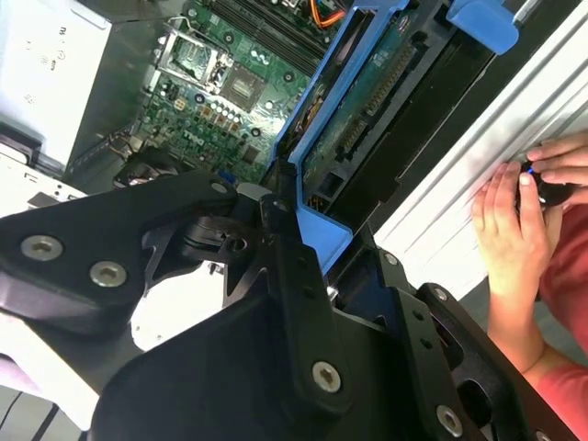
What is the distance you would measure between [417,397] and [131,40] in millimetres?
341

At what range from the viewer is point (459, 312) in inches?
4.42

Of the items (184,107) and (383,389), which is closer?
(383,389)

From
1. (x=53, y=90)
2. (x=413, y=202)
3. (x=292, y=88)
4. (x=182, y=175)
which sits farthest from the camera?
(x=413, y=202)

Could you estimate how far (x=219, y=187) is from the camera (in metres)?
0.109

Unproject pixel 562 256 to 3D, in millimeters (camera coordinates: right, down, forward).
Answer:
(508, 71, 677)

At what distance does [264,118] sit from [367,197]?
32.9 cm

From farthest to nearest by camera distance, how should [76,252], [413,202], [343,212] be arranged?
[413,202]
[343,212]
[76,252]

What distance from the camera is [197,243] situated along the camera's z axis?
4.07 inches

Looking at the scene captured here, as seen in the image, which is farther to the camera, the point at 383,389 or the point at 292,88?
the point at 292,88

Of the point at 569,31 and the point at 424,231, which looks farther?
the point at 424,231

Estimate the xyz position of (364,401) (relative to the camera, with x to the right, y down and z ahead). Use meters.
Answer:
(0.014, 0.035, 0.069)

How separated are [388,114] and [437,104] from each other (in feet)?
0.047

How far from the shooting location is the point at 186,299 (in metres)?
0.608

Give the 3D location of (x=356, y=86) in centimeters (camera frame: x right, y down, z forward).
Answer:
(2.3, -4.8, 13.2)

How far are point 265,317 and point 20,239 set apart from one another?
4.8 centimetres

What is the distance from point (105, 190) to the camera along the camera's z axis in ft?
1.146

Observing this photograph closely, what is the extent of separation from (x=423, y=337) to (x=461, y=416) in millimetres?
19

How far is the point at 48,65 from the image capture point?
272mm

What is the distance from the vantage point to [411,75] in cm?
10.7

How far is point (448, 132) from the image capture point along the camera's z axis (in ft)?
0.894

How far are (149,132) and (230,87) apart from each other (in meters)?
0.116

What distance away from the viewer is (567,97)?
0.424 meters
